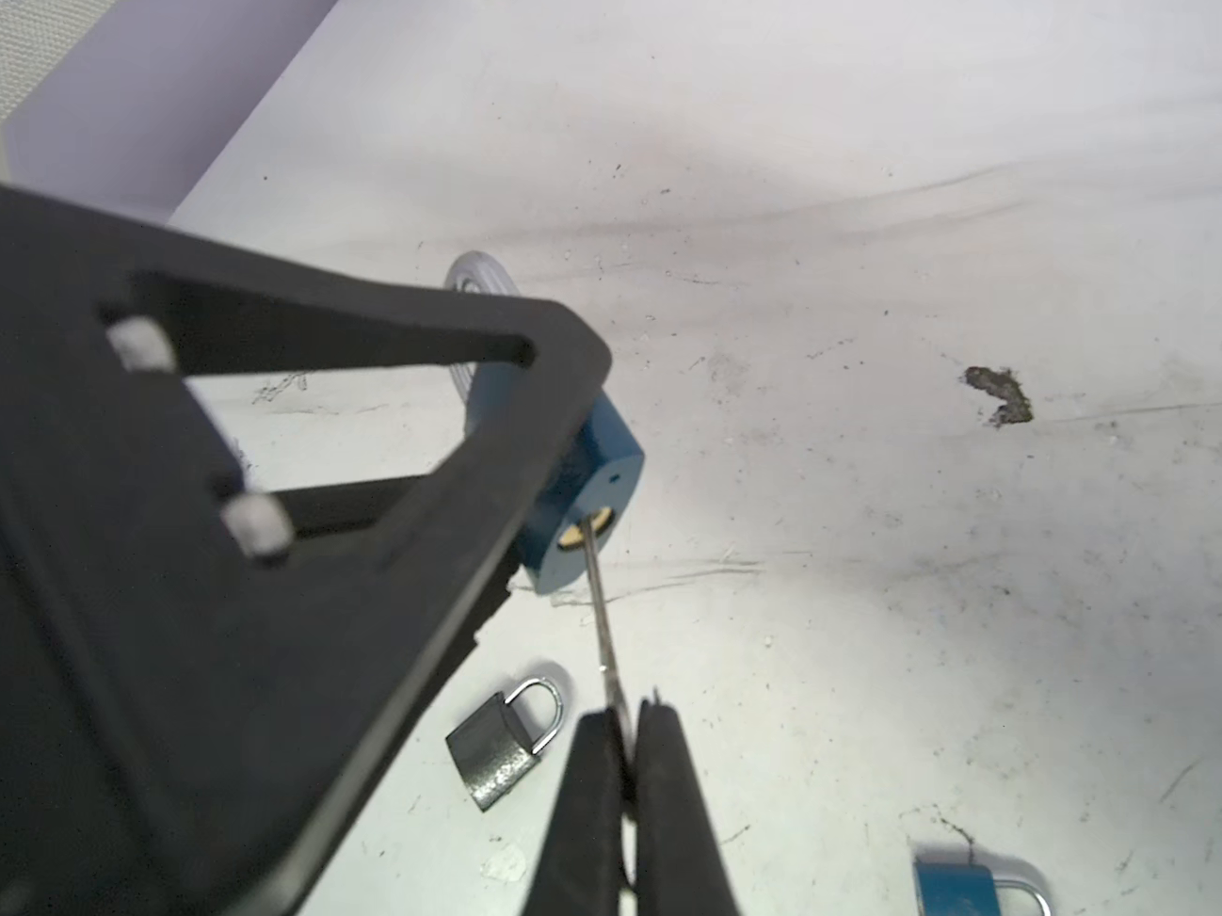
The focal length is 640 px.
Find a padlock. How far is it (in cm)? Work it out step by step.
Position in the image: (496, 752)
Edges: (481, 706), (533, 764)
Apparent size = sqrt((533 - 481)**2 + (764 - 706)**2) = 78 px
Actual size ~ 3.1 cm
Distance = focal length * actual size / apparent size = 640 * 3.1 / 78 = 25.4 cm
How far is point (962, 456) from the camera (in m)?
0.278
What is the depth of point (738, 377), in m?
0.313
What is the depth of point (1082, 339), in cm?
28.6
